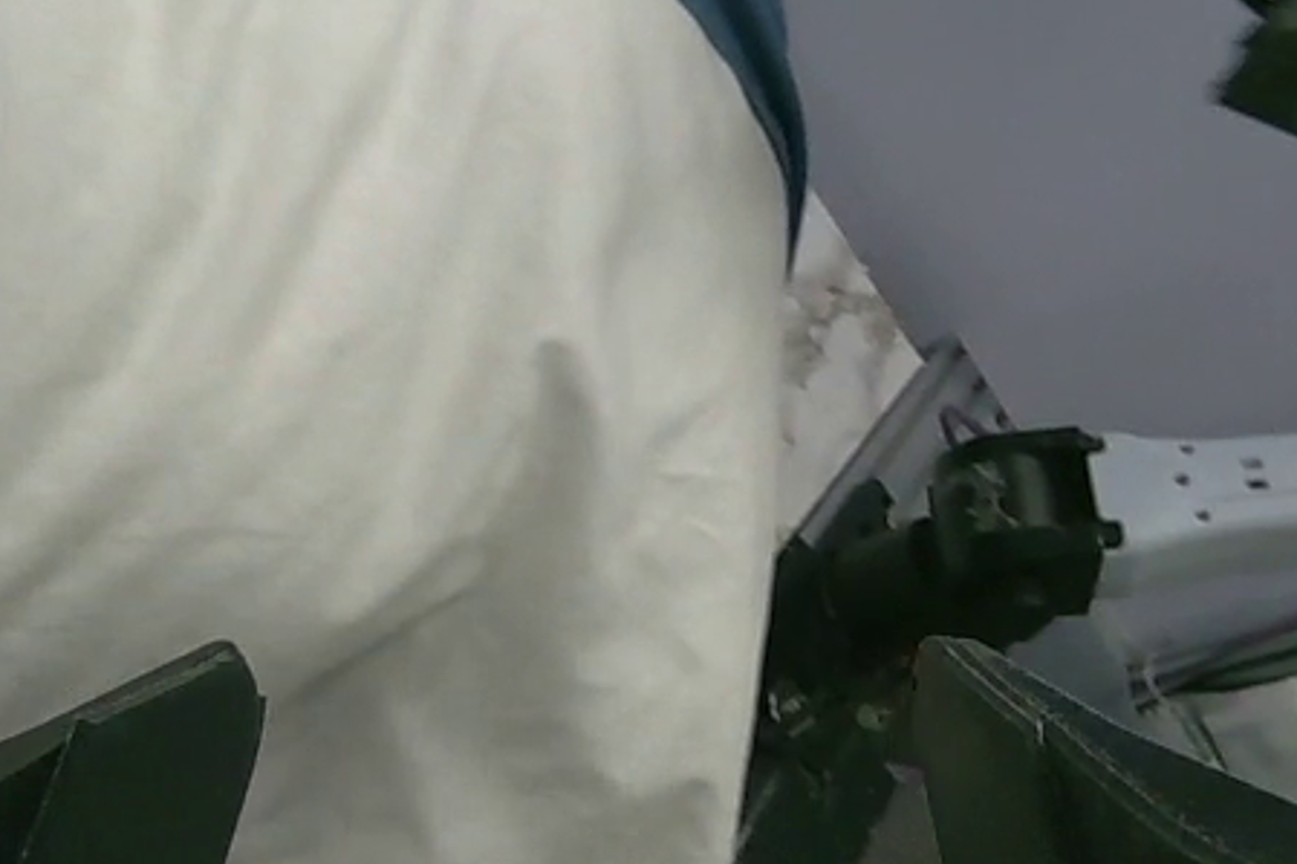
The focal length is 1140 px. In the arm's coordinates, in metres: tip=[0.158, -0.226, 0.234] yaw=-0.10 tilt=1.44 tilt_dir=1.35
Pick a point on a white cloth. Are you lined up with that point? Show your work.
White cloth: at (244, 232)
Going straight down, the gripper lands at: (265, 802)
Error right in the picture ≈ -0.055 m
Error up in the picture ≈ 0.043 m
Picture right, in the arm's axes = (cos(yaw), sin(yaw)) = (cos(-0.10), sin(-0.10)) = (0.995, -0.100)
Picture up, in the arm's axes = (-sin(yaw), cos(yaw)) = (0.100, 0.995)
Move = error right × picture right + error up × picture up = -0.055 × (0.995, -0.100) + 0.043 × (0.100, 0.995) = (-0.050, 0.048) m
Goal = tip + move = (0.158, -0.226) + (-0.050, 0.048) = (0.108, -0.178) m
Distance to move = √((-0.050)² + 0.048²) = 0.069 m
Lined up (within 0.02 m)? 0.069 ≥ 0.02, so no
